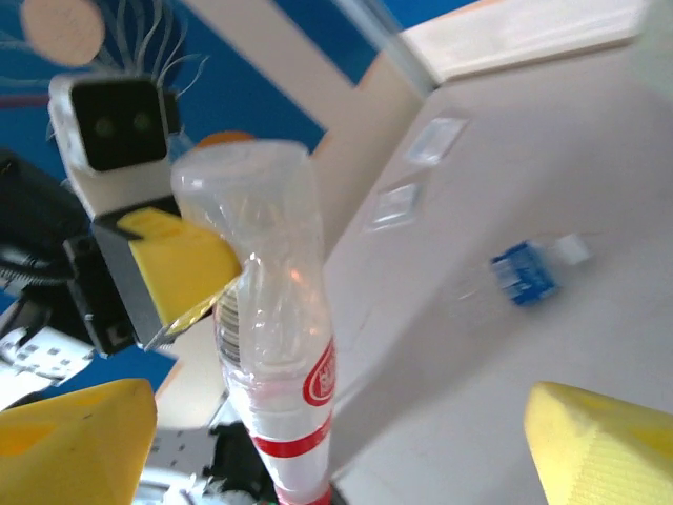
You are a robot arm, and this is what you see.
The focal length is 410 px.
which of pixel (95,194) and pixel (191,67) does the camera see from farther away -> pixel (191,67)
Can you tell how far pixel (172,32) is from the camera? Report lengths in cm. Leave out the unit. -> 67.1
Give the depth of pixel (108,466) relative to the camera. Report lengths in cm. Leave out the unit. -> 7.7
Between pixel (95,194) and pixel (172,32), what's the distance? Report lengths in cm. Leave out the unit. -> 59.8
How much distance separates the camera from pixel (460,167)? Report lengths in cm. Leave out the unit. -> 68.4
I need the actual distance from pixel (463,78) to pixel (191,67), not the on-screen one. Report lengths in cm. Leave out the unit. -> 51.9
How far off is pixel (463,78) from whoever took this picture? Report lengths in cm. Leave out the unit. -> 82.6
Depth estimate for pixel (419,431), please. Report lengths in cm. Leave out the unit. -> 48.6
